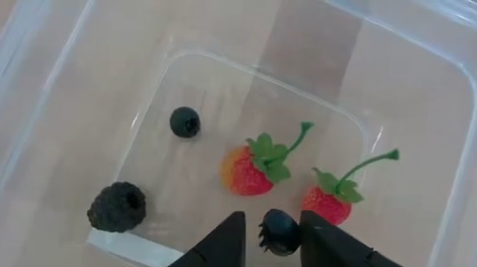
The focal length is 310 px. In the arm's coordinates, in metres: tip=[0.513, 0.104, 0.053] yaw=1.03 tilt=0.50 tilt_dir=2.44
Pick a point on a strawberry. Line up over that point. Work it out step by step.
Strawberry: pixel (253, 168)
Where the gripper would land: (272, 224)
Gap right in the picture ≈ -0.001 m
Gap up in the picture ≈ 0.027 m
Picture right, in the arm's axes = (cos(yaw), sin(yaw)) = (cos(1.03), sin(1.03)) = (0.515, 0.857)
Picture up, in the arm's axes = (-sin(yaw), cos(yaw)) = (-0.857, 0.515)
Move = gap right × picture right + gap up × picture up = -0.001 × (0.515, 0.857) + 0.027 × (-0.857, 0.515) = (-0.024, 0.013) m
Target = tip + move = (0.513, 0.104) + (-0.024, 0.013) = (0.489, 0.117) m
Length of the move = √((-0.024)² + 0.013²) = 0.027 m
Lined up to begin with (within 0.02 m)? 0.027 ≥ 0.02, so no
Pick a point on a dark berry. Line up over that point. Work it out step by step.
Dark berry: pixel (117, 209)
Where the gripper would land: (272, 224)
Gap right in the picture ≈ -0.068 m
Gap up in the picture ≈ 0.006 m
Picture right, in the arm's axes = (cos(yaw), sin(yaw)) = (cos(1.03), sin(1.03)) = (0.515, 0.857)
Picture up, in the arm's axes = (-sin(yaw), cos(yaw)) = (-0.857, 0.515)
Move = gap right × picture right + gap up × picture up = -0.068 × (0.515, 0.857) + 0.006 × (-0.857, 0.515) = (-0.040, -0.055) m
Target = tip + move = (0.513, 0.104) + (-0.040, -0.055) = (0.473, 0.049) m
Length of the move = √((-0.040)² + (-0.055)²) = 0.068 m
Lined up to begin with (within 0.02 m)? 0.068 ≥ 0.02, so no
